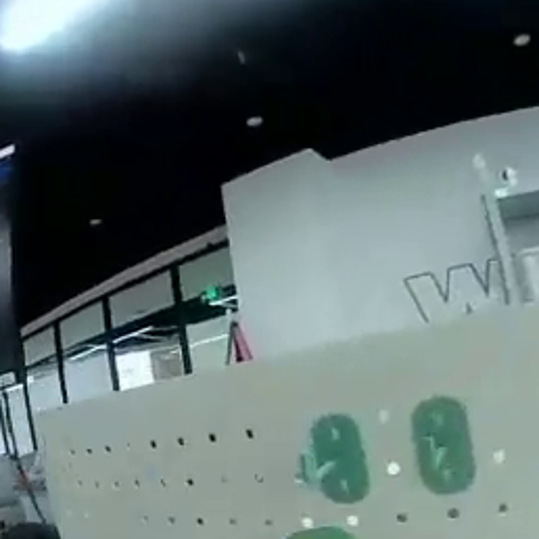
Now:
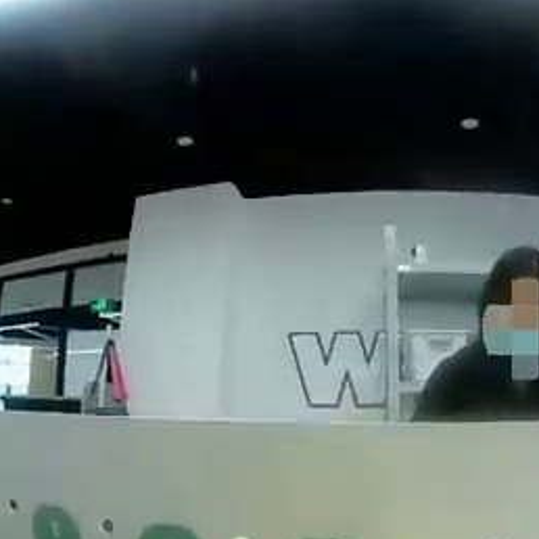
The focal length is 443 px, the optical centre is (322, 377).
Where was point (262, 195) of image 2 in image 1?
[344, 153]
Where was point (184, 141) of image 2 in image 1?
[254, 121]
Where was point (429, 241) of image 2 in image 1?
[517, 162]
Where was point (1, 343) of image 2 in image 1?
[119, 354]
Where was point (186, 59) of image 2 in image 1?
[233, 44]
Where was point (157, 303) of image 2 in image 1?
[267, 281]
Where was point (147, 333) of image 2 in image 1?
[263, 311]
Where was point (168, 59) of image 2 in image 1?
[213, 51]
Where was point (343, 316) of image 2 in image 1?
[452, 251]
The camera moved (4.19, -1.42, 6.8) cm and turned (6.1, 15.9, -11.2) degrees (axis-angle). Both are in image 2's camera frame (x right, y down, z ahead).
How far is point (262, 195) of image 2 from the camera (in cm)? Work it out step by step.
Same point in image 1: (344, 153)
Lens distortion: too large to triangulate
Estimated depth ≈ 288.0 cm
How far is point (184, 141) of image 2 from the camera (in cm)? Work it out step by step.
Same point in image 1: (254, 121)
Lens distortion: too large to triangulate
Estimated depth ≈ 229.9 cm
